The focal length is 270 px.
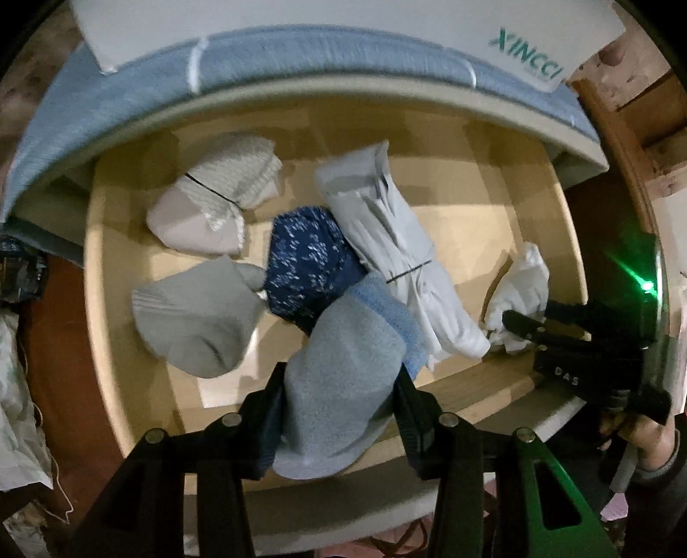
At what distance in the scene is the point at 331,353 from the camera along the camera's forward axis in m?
0.101

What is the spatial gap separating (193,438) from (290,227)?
137 millimetres

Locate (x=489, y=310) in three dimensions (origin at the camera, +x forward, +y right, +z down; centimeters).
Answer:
(22.7, 13.9, 2.8)

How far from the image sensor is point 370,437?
0.312 ft

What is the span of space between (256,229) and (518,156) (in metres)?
0.297

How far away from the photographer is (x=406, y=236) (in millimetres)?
176

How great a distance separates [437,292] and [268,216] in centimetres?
14.1

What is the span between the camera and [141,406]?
0.111 meters

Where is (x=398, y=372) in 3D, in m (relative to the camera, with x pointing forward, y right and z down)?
(0.101, 0.022, 0.037)

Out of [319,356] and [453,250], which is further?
[453,250]

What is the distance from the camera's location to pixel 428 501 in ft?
0.290

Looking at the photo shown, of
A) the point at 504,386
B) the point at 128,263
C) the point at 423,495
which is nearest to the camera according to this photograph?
the point at 423,495

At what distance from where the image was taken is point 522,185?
9.84 inches

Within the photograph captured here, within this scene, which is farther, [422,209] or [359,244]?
[422,209]

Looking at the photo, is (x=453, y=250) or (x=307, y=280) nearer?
(x=307, y=280)

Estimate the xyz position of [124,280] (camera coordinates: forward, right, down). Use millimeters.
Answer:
(126, -136, -2)

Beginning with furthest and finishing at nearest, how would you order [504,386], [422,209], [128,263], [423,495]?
[422,209] > [504,386] > [128,263] > [423,495]

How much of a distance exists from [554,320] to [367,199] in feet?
0.713

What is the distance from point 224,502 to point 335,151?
252 mm

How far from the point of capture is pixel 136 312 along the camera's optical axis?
13.3 centimetres

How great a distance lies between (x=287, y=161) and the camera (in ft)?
0.710

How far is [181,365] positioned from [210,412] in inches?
1.99

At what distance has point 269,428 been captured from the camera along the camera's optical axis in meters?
0.072
